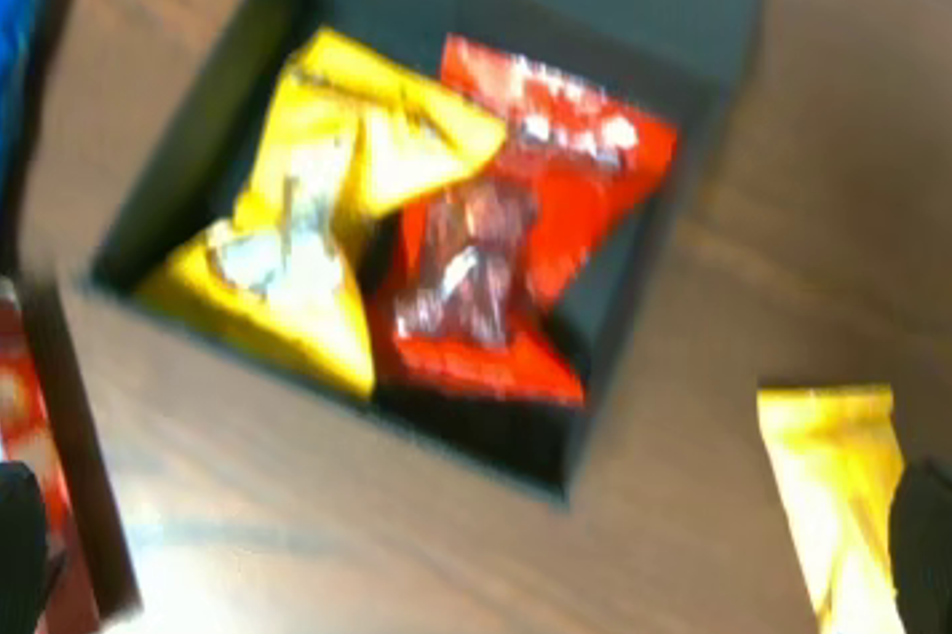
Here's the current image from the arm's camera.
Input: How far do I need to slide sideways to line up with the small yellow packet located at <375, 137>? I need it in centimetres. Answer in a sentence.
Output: To line the gripper up with the small yellow packet located at <375, 137>, it needs to move 3.5 cm left.
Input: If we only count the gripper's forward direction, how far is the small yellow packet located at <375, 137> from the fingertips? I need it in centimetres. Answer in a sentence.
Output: The forward distance from the fingertips along the tool axis to the small yellow packet located at <375, 137> is 26.9 cm.
